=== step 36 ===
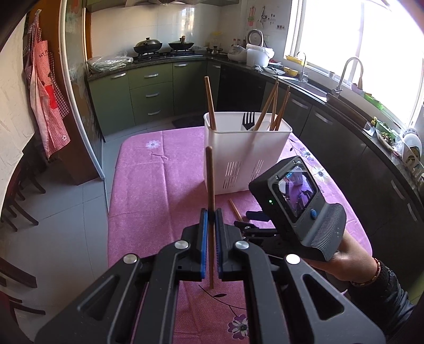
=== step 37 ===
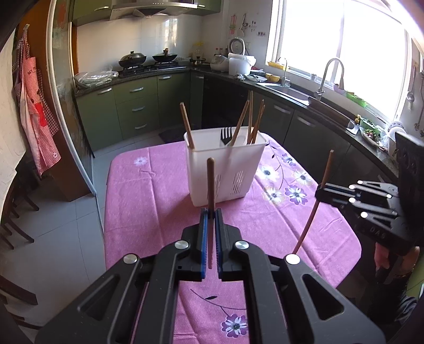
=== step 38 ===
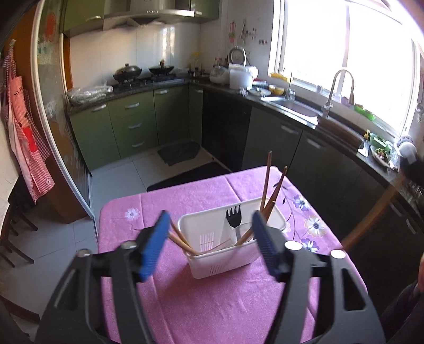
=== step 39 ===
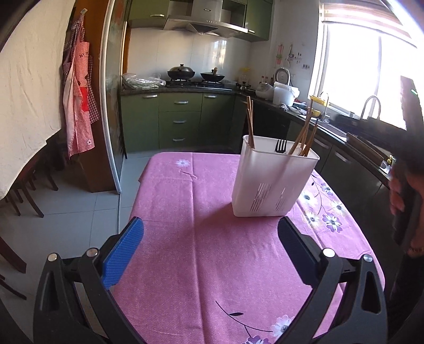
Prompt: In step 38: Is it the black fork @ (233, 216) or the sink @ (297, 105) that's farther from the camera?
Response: The sink sits farther back.

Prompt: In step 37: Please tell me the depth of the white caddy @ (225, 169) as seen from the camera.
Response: Looks like 29.4 centimeters.

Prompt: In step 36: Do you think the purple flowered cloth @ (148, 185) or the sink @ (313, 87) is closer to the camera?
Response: Should be the purple flowered cloth.

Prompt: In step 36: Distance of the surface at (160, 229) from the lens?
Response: 27.4 centimeters or so.

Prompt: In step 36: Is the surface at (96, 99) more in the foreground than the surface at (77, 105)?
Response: no

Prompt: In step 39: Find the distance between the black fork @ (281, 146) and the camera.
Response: 29.6 centimeters.

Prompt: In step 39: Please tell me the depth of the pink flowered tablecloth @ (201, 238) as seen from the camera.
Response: Its depth is about 27.8 centimeters.

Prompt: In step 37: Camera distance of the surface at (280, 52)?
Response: Roughly 126.7 centimeters from the viewpoint.

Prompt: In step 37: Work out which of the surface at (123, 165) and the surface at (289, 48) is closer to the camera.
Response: The surface at (123, 165) is nearer the lens.

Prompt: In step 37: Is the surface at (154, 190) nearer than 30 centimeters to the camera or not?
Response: no

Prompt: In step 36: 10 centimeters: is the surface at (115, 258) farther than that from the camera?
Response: yes

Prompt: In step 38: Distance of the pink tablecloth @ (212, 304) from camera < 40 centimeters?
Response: yes

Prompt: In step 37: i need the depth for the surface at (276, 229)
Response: Close to 32.3 centimeters.

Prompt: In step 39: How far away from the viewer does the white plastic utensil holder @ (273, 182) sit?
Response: 27.2 centimeters from the camera.

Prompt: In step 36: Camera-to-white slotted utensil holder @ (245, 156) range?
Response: Estimated at 26.3 centimeters.

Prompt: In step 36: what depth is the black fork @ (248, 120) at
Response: Its depth is about 28.0 centimeters.

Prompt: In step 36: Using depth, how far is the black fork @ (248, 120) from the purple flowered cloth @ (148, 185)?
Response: About 24.8 centimeters.

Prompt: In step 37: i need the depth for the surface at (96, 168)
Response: Roughly 141.2 centimeters.

